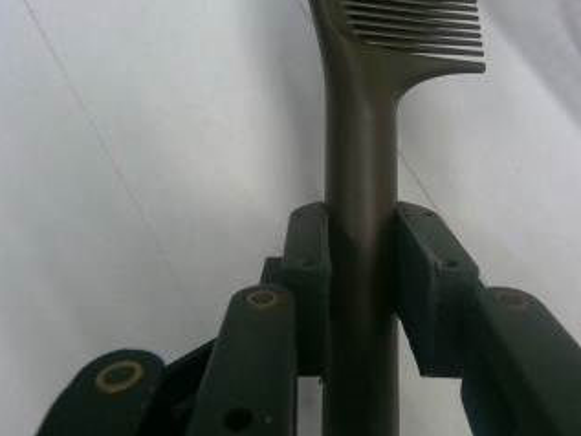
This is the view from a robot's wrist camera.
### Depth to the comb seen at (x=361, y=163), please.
8.5 cm

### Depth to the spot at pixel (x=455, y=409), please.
13.0 cm

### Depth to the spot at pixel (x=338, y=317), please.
8.7 cm

